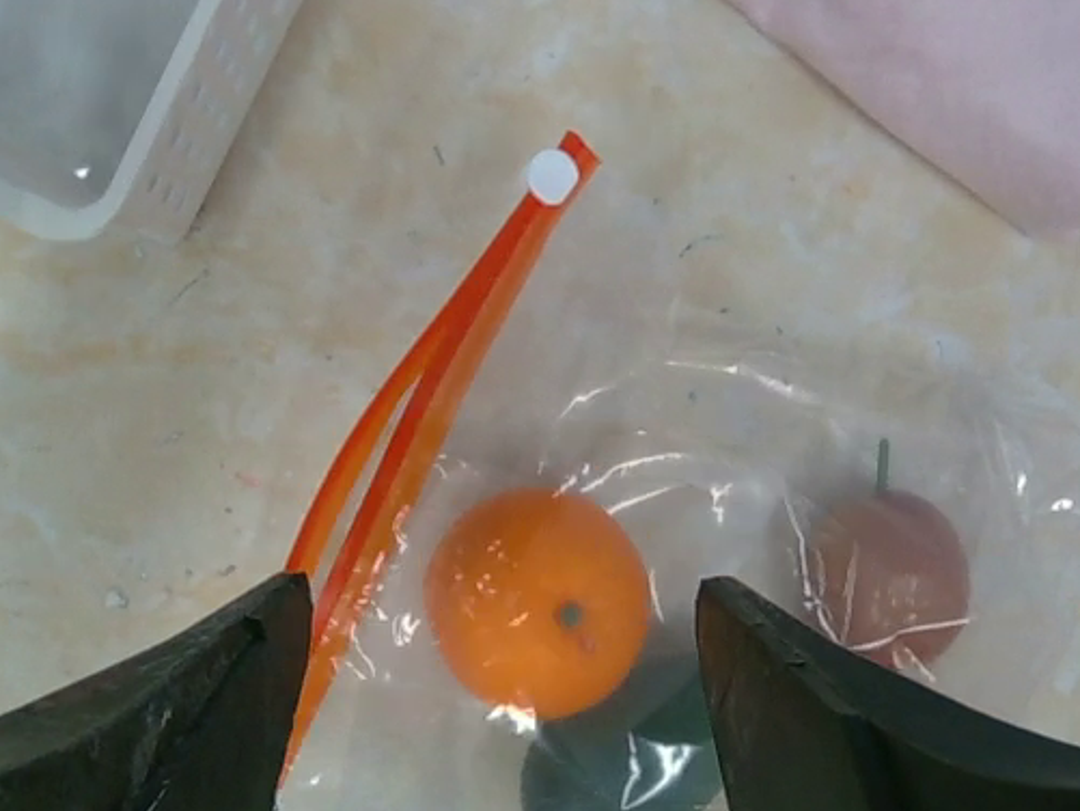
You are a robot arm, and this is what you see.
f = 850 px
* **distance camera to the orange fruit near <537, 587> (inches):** 10.2
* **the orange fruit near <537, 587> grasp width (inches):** 2.9
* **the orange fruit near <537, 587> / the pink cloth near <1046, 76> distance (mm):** 237
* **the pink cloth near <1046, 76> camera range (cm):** 27.6
